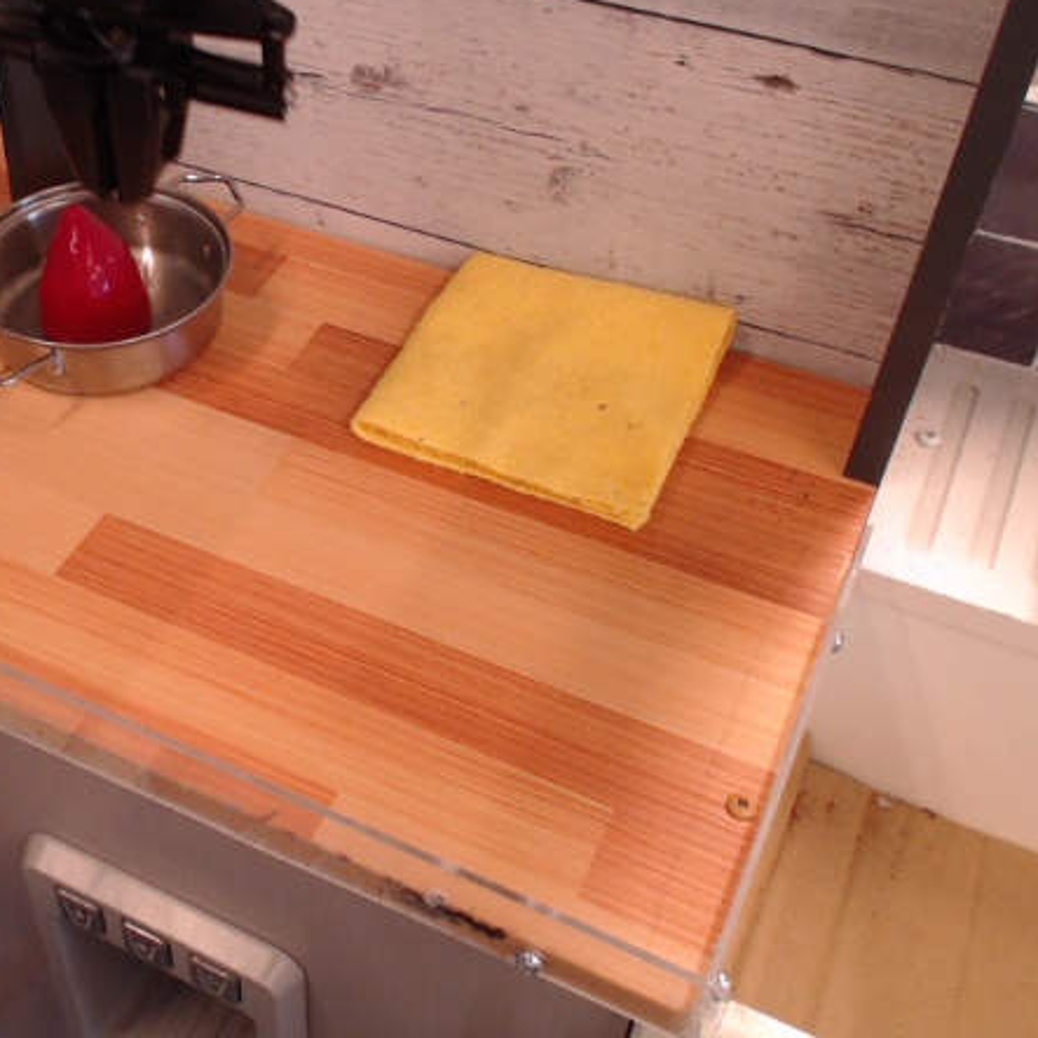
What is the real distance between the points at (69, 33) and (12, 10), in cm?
2.4
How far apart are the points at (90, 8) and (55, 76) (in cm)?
2.6
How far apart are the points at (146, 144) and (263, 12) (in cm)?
5.2
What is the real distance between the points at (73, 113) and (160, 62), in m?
0.034
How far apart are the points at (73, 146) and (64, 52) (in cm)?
3.2
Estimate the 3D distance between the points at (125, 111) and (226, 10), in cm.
4.2
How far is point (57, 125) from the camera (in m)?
0.410
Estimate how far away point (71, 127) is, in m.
0.408
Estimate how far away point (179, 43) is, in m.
0.390
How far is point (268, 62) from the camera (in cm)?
38.1
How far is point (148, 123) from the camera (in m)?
0.396
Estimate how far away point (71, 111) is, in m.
0.403
